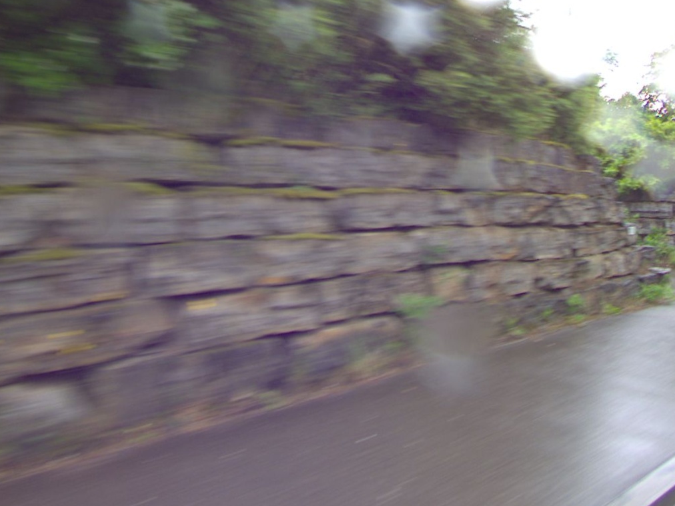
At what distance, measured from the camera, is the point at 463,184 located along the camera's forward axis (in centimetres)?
705

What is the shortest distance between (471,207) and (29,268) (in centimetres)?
468

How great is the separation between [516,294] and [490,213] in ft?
3.04

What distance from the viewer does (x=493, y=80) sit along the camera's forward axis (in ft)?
21.1

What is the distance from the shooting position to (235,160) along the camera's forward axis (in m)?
4.86

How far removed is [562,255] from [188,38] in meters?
5.72

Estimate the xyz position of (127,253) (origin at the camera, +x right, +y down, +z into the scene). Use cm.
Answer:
(-132, 0, 410)

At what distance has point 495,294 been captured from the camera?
7247 mm

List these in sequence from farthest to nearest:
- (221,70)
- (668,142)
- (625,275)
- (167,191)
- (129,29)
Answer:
(668,142) > (625,275) > (221,70) > (167,191) > (129,29)

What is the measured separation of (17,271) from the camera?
11.7ft

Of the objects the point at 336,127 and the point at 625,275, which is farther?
the point at 625,275

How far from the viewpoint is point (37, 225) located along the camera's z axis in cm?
380

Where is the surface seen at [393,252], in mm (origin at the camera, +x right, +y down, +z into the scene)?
(491, -11, 5993)

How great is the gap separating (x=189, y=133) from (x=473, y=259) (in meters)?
3.60

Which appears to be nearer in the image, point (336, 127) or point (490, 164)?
point (336, 127)

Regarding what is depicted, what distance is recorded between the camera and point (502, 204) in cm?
745

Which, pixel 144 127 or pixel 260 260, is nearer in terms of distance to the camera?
pixel 144 127

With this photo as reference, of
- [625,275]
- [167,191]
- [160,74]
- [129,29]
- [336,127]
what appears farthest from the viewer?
[625,275]

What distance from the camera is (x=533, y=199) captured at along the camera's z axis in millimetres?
7991

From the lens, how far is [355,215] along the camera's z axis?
566 centimetres

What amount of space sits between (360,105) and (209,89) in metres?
1.71

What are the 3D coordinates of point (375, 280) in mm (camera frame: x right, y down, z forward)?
(322, 221, 5739)

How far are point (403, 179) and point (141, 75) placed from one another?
105 inches
